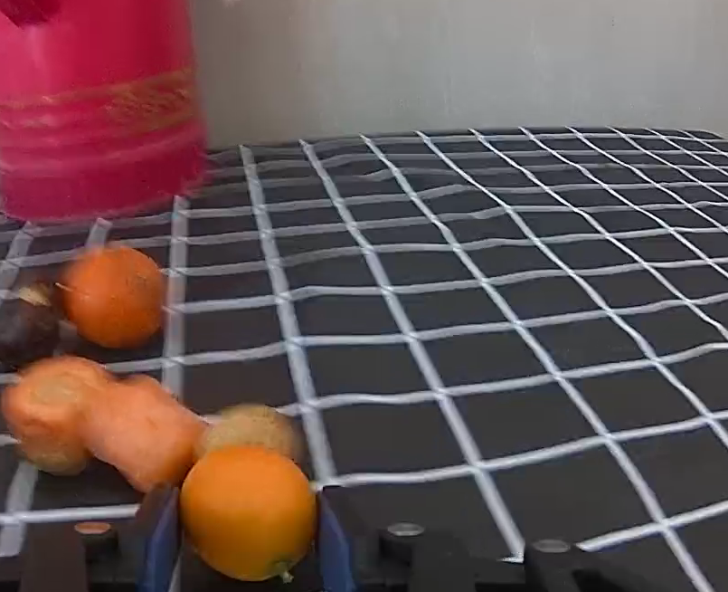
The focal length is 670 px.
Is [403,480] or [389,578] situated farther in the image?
[403,480]

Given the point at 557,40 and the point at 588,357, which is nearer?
the point at 588,357

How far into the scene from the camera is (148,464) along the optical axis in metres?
0.171

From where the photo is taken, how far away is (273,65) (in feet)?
1.644

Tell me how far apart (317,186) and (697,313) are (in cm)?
23.8

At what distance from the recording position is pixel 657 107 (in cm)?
59.6

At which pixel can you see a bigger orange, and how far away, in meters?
[113,296], 0.236 meters

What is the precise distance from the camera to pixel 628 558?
0.161m

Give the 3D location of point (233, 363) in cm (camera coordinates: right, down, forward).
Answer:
(-4.7, 2.4, 24.0)

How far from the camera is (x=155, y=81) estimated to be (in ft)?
1.213

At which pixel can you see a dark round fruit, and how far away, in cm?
(24, 333), 22.6 cm

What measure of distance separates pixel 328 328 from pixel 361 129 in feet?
1.033

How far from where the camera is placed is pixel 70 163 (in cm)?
35.8

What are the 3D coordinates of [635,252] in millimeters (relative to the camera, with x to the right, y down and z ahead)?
(144, -24, 336)

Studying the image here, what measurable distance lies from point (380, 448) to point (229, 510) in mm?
90

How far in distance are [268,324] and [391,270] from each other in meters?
0.071

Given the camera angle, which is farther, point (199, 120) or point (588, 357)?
point (199, 120)

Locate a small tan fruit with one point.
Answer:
(252, 431)

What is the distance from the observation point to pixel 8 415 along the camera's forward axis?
180mm

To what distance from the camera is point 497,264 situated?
31.8 centimetres
